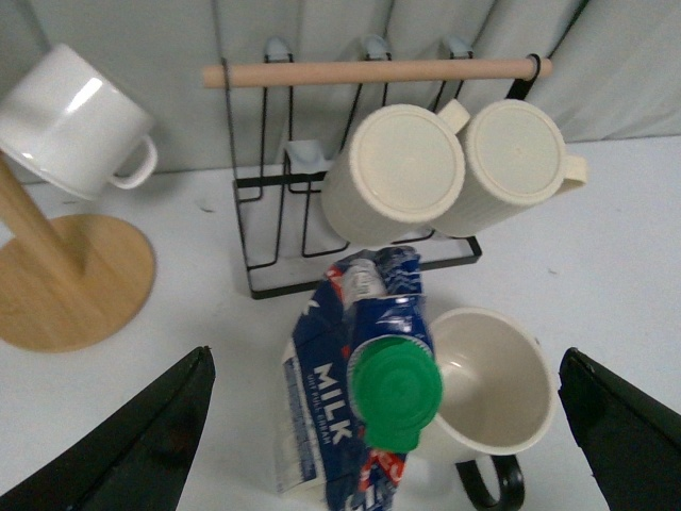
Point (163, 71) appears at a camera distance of 12.0 in.
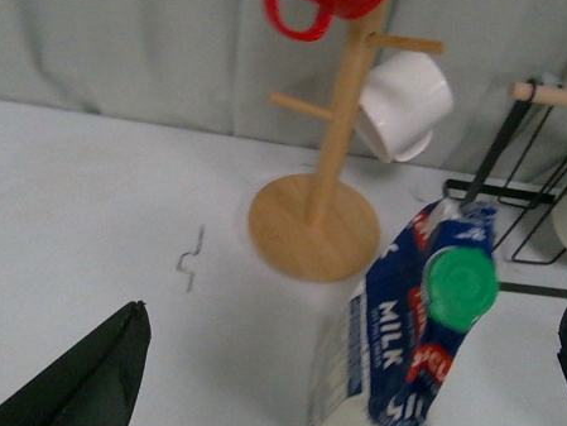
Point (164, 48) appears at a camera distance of 17.9 in.
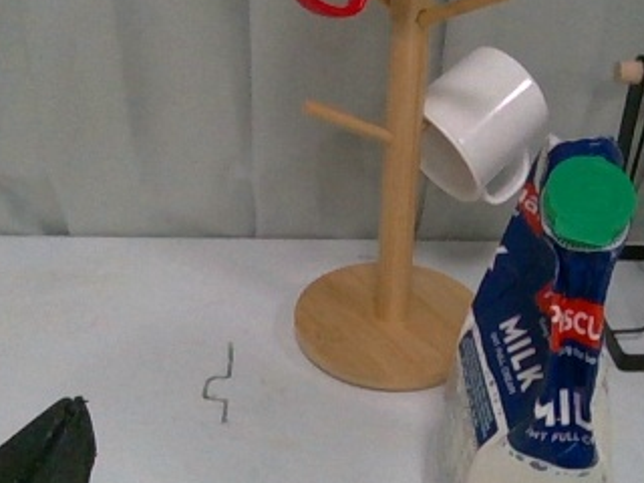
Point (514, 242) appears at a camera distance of 13.8 in.
